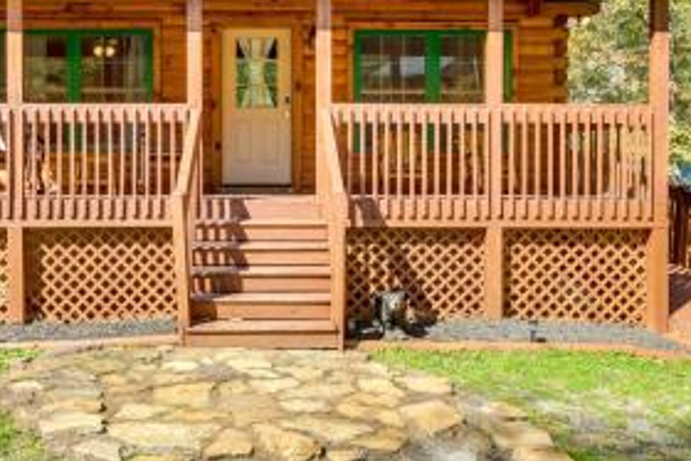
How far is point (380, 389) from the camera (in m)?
5.969
